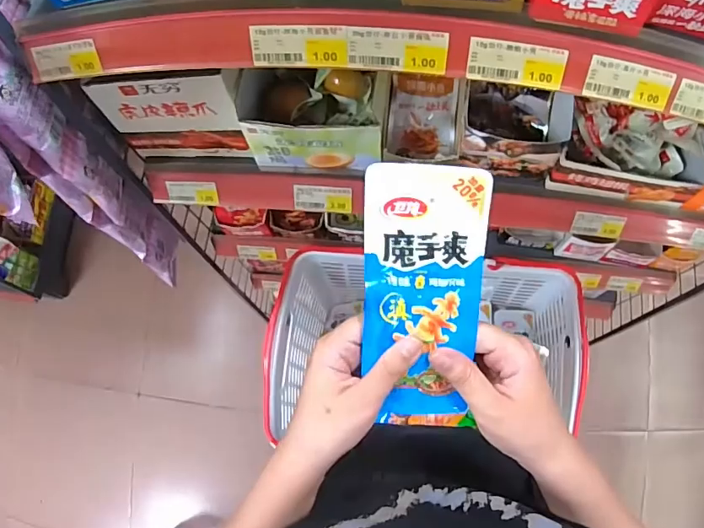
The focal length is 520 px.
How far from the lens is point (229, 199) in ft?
2.263

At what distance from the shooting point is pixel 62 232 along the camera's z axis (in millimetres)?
1491

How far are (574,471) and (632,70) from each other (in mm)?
261

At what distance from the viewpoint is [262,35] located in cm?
29.6

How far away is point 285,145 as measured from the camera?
466 mm

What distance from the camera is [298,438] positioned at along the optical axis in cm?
30.7

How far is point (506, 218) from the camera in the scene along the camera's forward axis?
723 mm

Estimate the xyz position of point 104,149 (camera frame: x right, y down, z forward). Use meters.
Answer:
(-0.255, -0.120, 0.484)

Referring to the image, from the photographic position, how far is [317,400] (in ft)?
0.997

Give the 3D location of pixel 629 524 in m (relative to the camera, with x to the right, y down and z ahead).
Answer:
(0.200, 0.187, 0.302)

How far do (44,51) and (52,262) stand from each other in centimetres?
137.7

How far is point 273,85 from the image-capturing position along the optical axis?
1.626ft

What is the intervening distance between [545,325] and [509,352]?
0.566m

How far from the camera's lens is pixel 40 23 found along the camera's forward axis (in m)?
0.303

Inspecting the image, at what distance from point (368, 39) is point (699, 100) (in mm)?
221

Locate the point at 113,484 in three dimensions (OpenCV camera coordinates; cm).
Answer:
(-73.1, 65.3, 135.0)
